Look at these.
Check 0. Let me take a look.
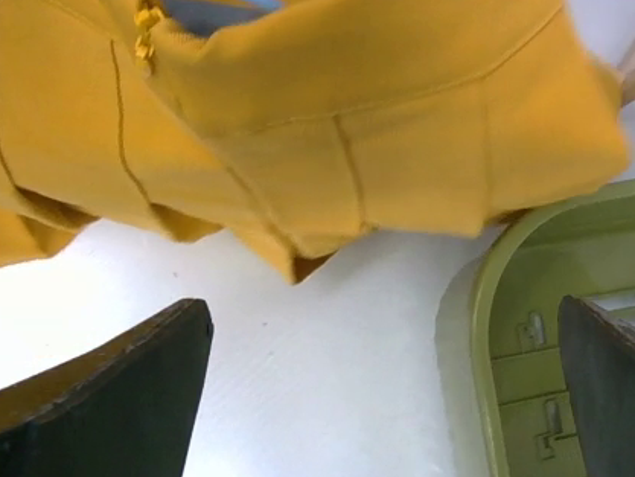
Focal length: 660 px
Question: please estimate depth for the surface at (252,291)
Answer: approximately 47.1 cm

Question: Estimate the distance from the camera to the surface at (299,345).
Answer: approximately 47.1 cm

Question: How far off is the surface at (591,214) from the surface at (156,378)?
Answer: approximately 30.8 cm

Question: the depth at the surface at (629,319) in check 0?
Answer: approximately 46.9 cm

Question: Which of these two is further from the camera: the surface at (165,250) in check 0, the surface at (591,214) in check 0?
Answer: the surface at (165,250) in check 0

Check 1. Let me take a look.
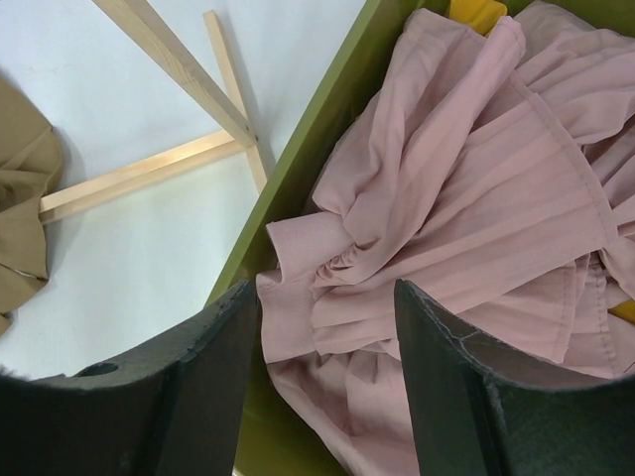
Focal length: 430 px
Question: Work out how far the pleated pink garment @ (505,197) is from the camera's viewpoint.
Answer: approximately 21.8 cm

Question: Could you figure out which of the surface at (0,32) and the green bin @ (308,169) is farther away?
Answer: the surface at (0,32)

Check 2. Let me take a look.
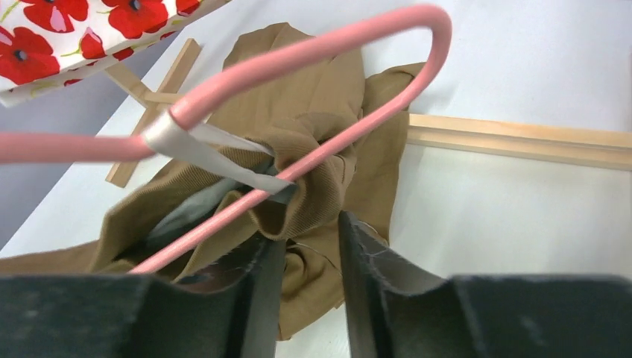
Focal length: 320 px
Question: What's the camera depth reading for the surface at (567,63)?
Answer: approximately 34.6 cm

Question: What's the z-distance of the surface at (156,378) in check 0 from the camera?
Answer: approximately 11.8 cm

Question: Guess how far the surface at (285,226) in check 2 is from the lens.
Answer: approximately 11.8 cm

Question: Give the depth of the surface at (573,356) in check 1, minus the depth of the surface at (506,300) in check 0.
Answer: -22.1 cm

